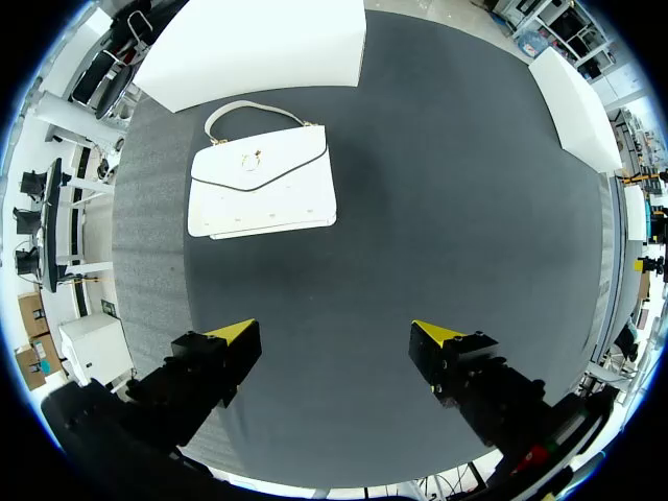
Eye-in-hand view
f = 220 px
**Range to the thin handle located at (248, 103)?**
It's 12.0 inches away.

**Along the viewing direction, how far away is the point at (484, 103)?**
That's 12.1 inches.

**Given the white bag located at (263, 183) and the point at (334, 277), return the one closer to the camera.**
That would be the white bag located at (263, 183).

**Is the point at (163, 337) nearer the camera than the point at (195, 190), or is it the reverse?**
I'd say the point at (195, 190).

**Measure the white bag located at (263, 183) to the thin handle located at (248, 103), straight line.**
Straight line: 7.6 inches.

